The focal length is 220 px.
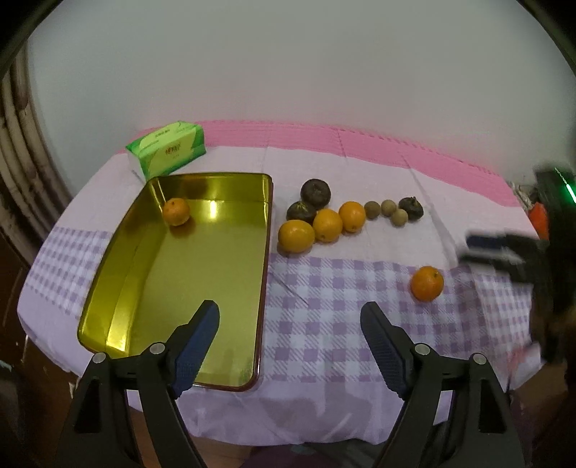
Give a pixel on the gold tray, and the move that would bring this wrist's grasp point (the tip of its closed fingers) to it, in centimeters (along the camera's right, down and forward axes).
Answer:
(108, 324), offset (-19.5, 5.2, 3.8)

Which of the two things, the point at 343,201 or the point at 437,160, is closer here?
the point at 343,201

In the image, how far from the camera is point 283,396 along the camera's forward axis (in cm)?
15.5

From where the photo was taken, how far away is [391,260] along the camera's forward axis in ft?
0.83

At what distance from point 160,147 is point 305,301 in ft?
1.07

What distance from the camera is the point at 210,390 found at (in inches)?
6.02

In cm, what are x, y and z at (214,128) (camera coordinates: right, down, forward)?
(-18.1, -27.7, 46.1)

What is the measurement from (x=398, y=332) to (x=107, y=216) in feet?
1.31

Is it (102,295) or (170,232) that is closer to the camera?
(102,295)

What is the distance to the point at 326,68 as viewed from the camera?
37.7 centimetres

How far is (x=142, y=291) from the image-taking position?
0.20 metres

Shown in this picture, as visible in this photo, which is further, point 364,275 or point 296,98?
point 296,98

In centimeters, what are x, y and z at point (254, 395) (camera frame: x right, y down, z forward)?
(-2.9, 12.8, 15.4)

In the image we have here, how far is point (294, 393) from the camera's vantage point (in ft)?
0.52

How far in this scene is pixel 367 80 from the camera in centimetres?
38.6

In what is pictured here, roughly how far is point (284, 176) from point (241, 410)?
31.8cm

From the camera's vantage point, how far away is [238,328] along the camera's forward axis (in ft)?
0.63

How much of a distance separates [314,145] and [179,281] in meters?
0.36
